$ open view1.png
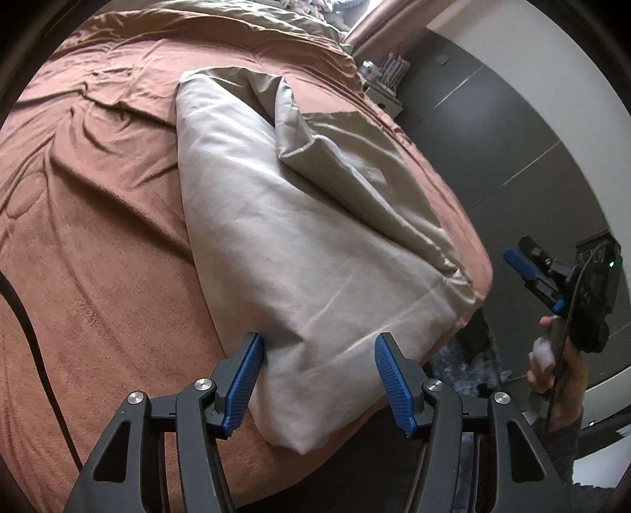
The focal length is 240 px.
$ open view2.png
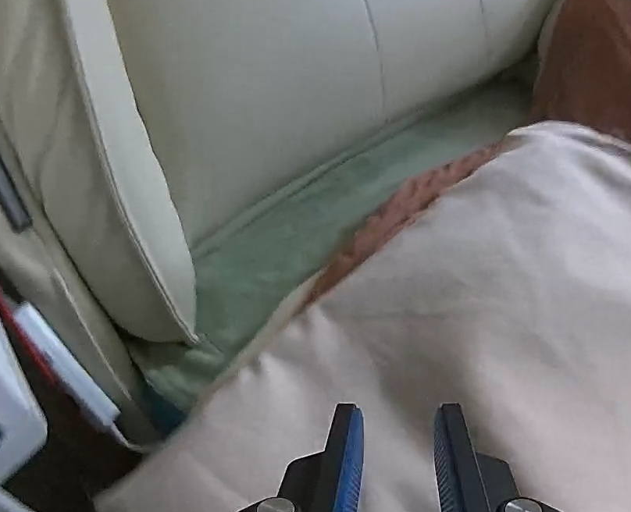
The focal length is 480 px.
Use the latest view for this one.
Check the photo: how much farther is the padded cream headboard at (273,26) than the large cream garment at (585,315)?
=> 184 millimetres
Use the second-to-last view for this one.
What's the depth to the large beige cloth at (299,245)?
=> 134 millimetres
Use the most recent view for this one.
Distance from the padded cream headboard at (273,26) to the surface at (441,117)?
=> 306 millimetres
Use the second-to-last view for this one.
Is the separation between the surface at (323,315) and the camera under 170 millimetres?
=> Yes
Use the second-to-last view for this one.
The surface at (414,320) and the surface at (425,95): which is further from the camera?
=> The surface at (425,95)
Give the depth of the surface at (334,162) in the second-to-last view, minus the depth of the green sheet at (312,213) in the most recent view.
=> -315 millimetres
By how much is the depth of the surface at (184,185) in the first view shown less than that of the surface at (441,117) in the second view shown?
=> 457 millimetres
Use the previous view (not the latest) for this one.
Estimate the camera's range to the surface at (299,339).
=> 112 millimetres
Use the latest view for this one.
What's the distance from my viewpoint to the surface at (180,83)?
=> 334 millimetres
